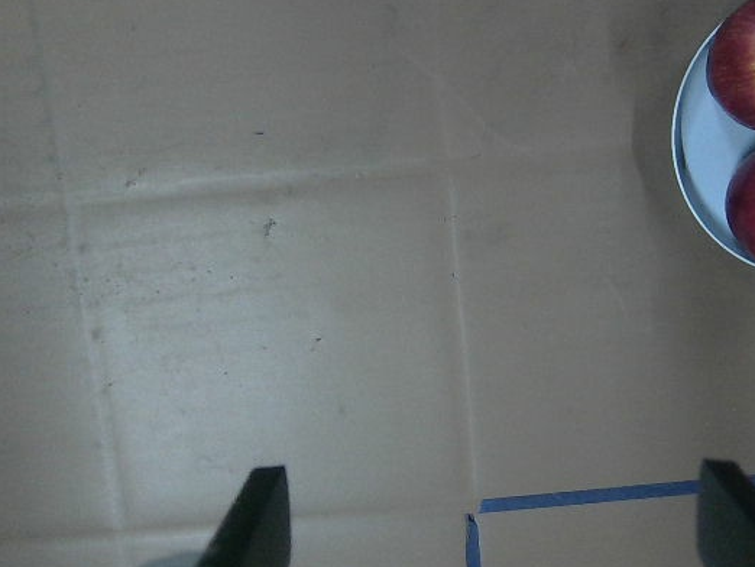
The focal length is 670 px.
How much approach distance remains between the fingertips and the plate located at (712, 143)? Approximately 0.279 m.
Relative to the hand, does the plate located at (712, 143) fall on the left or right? Confirmed: right.
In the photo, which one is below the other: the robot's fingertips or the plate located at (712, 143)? In the photo, the robot's fingertips are below the plate located at (712, 143).
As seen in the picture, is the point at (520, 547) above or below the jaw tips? In the picture, the point at (520, 547) is below the jaw tips.
